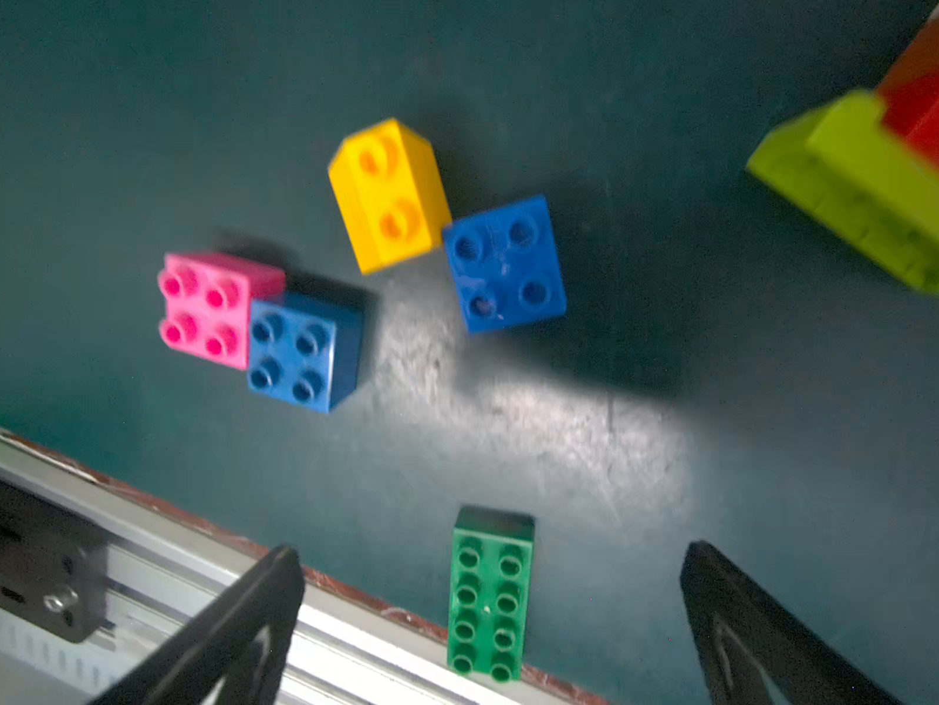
Query: Tell the distance of the fingers tips to the long green brick near (490,591). A rough figure will do. Don't use digits.
Result: Eight centimetres
Query: Tell the distance of the fingers tips to the yellow brick near (387,194). A rough figure will do. Don't use digits.
Result: Ten centimetres
Query: Tell the distance of the fingers tips to the pink brick near (203,309). A rough figure will do. Don't use digits.
Result: Twelve centimetres
